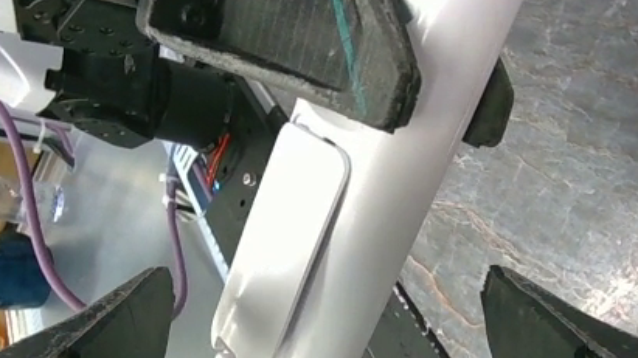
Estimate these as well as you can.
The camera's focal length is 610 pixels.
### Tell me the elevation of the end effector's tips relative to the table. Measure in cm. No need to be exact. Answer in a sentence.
I'd estimate 16 centimeters.

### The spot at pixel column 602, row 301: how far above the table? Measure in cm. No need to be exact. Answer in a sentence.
It's 0 centimeters up.

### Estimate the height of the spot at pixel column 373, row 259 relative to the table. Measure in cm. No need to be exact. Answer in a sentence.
Its height is 17 centimeters.

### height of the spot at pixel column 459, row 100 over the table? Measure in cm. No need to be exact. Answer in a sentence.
Its height is 17 centimeters.

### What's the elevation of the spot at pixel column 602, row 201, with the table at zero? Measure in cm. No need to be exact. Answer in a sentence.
It's 0 centimeters up.

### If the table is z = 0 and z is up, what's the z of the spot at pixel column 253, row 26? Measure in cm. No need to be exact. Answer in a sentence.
Its height is 19 centimeters.

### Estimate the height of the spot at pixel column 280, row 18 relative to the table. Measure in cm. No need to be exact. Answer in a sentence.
It's 19 centimeters up.

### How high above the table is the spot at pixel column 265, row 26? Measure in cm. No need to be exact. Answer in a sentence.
It's 19 centimeters up.

